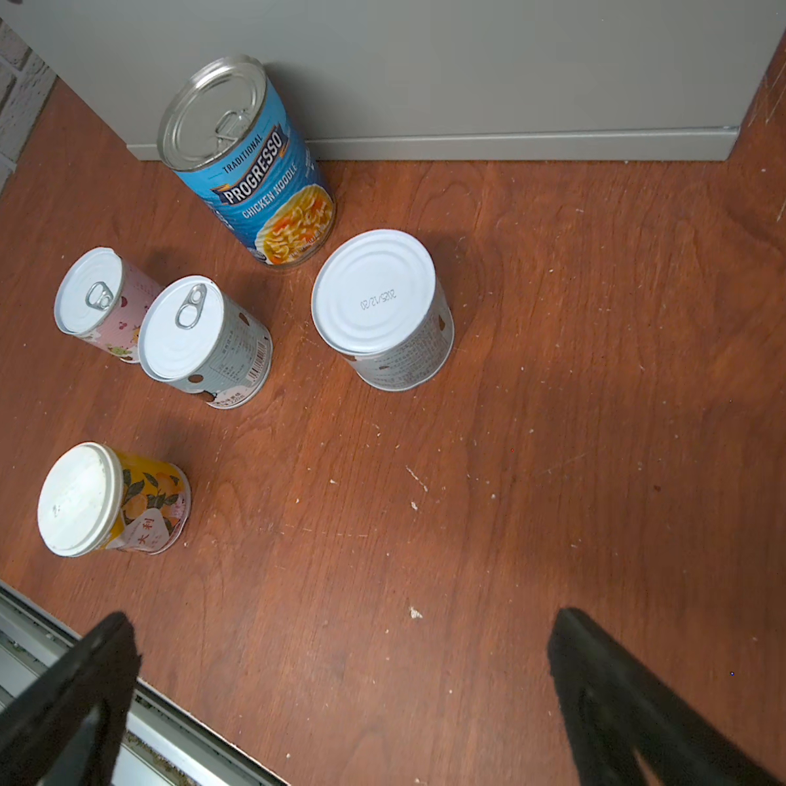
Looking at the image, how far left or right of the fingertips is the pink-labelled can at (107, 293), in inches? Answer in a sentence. Lining my fingers up with the pink-labelled can at (107, 293) takes a sideways move of 7.2 in left.
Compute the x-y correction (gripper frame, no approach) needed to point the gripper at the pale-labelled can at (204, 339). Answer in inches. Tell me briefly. Move 3.5 in left and 0.8 in down.
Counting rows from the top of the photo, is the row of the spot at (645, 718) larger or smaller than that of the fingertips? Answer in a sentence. The row number is larger for the spot at (645, 718).
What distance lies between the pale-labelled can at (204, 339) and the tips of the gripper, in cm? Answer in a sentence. The gap from the gripper tips to the pale-labelled can at (204, 339) is around 23.5 cm.
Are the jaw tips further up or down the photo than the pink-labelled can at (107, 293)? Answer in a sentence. The jaw tips are further down in the photo.
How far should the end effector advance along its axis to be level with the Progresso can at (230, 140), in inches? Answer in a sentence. The along-axis distance from the fingertips to the Progresso can at (230, 140) works out to 9.7 in.
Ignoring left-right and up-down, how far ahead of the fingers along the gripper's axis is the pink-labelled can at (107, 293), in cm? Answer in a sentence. Along the gripper's pointing direction, the pink-labelled can at (107, 293) lies ahead of the fingertips by 28.7 cm.
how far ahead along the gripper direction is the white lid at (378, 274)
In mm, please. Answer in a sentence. The approach-axis offset between the TCP and the white lid at (378, 274) is 195 mm.
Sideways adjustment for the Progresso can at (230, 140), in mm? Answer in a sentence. The off-center distance of the Progresso can at (230, 140) from the gripper centerline is 65 mm left.
